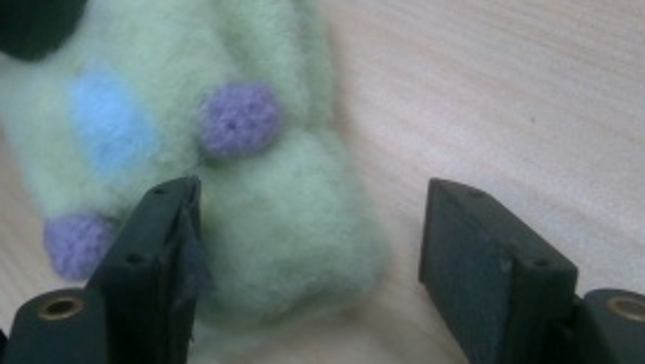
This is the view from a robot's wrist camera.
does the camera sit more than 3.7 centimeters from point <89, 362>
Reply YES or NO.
YES
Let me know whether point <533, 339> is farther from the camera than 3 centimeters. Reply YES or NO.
YES
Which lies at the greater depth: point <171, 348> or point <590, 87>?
point <590, 87>
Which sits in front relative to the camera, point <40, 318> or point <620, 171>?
point <40, 318>
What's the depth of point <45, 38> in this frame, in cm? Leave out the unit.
11.5
